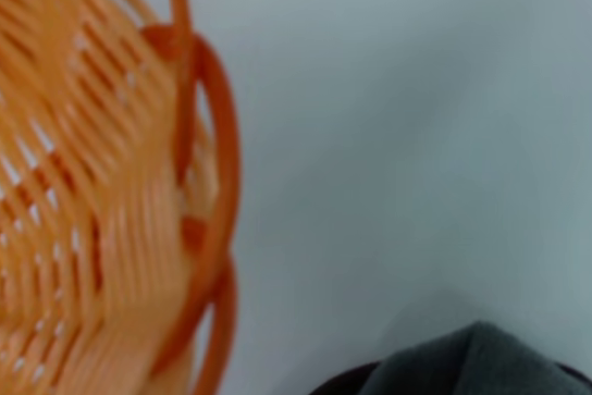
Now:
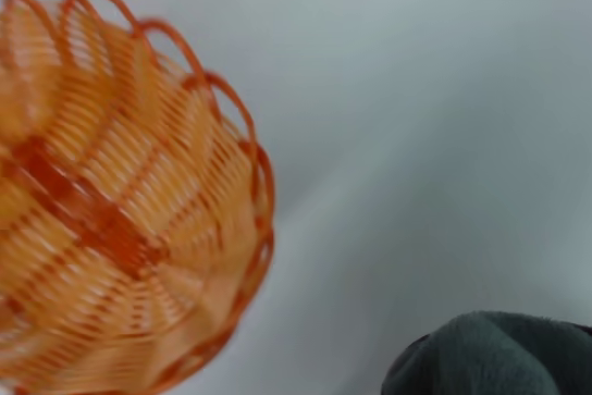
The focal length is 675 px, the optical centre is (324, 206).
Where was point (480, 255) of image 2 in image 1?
[482, 250]
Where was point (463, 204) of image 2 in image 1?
[457, 181]
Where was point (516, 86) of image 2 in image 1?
[524, 20]
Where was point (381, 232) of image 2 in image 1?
[347, 222]
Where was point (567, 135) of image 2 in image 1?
[591, 87]
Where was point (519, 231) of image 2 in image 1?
[533, 216]
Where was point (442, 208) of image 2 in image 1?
[430, 187]
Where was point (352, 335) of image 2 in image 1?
[310, 369]
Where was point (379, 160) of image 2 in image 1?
[342, 122]
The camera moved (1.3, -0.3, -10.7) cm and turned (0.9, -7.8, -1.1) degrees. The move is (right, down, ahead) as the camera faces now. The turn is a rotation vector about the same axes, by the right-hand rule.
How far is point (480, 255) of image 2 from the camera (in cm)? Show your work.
Same point in image 1: (482, 250)
Lens distortion: small
With the camera's turn undone = (482, 250) rotated by (-0.9, 7.8, 1.1) degrees = (582, 267)
Shift in x = 582 − 480 = 102 px
Pixels from centre = 582 − 324 = 258 px
Depth = (focal length × move right − pixels from centre × move ahead) / shift = (675 × 1.3 − 258 × (-10.7)) / 102 = (877.5 − (-2760.6)) / 102 = 3638.1 / 102 = 35.7 cm
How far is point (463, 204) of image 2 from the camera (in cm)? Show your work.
Same point in image 1: (457, 181)
Lens distortion: small
With the camera's turn undone = (457, 181) rotated by (-0.9, 7.8, 1.1) degrees = (556, 194)
Shift in x = 556 − 463 = 93 px
Pixels from centre = 556 − 324 = 232 px
Depth = (focal length × move right − pixels from centre × move ahead) / shift = (675 × 1.3 − 232 × (-10.7)) / 93 = (877.5 − (-2482.4)) / 93 = 3359.9 / 93 = 36.1 cm
